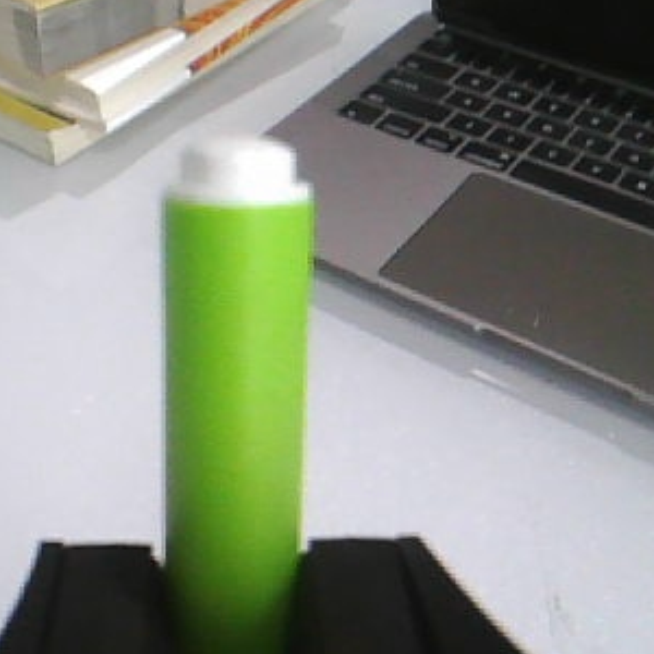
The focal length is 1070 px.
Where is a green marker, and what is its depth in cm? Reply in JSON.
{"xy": [236, 214], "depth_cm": 9.3}
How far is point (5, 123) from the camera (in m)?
0.446
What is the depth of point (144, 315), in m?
0.378
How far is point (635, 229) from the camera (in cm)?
41.1
